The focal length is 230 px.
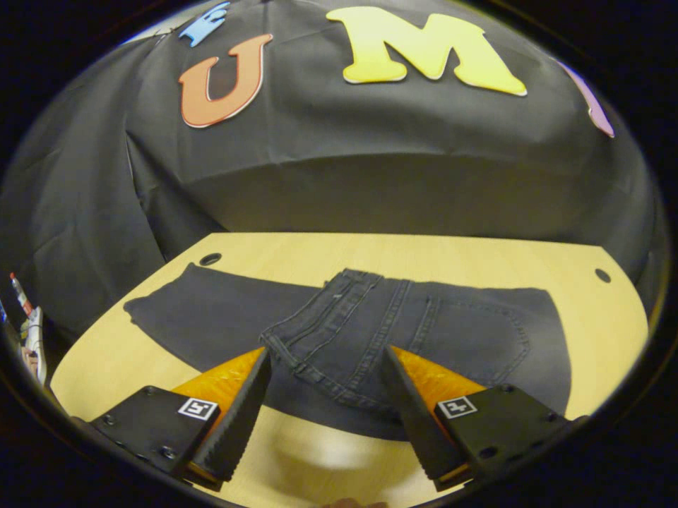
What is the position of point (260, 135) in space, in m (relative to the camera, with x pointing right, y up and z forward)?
(-0.159, 0.282, 0.390)

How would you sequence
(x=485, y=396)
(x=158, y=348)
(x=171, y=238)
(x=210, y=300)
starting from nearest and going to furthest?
1. (x=485, y=396)
2. (x=158, y=348)
3. (x=210, y=300)
4. (x=171, y=238)

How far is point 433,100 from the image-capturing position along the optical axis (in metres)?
0.295

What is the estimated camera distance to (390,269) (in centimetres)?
37.2

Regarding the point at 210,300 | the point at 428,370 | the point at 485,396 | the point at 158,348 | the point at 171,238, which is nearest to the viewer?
the point at 485,396

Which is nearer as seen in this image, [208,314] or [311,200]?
[208,314]

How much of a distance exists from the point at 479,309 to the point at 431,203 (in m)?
0.274

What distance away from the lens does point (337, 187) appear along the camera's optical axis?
45.6 centimetres

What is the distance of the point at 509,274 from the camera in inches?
12.13

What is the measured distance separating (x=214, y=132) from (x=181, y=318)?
423 millimetres

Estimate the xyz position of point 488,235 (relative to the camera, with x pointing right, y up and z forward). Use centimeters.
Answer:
(34.9, 5.2, 44.4)

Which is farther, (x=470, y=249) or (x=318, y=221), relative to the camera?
(x=318, y=221)

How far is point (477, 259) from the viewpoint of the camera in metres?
0.366

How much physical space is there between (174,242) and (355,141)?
0.528m

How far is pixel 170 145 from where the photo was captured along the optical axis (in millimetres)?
361

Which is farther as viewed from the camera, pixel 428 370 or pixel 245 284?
pixel 245 284

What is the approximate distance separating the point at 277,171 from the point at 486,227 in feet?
1.580

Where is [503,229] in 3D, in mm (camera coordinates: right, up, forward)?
(385, 67, 423)

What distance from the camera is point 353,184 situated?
1.463 feet

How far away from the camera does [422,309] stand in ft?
0.835

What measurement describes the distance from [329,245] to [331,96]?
1.151 ft

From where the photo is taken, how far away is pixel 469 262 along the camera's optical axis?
1.186ft

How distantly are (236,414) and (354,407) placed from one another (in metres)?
0.125
